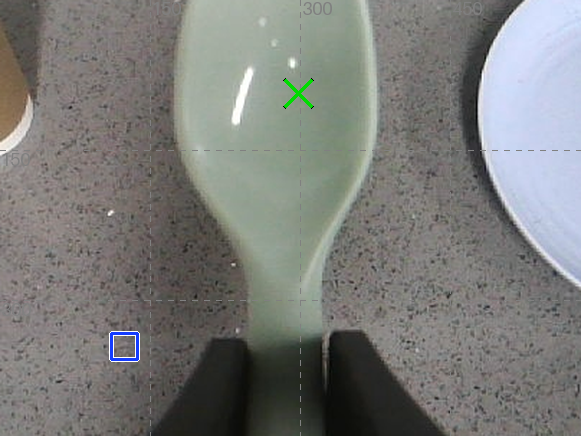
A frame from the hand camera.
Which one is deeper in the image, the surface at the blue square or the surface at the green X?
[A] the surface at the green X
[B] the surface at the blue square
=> B
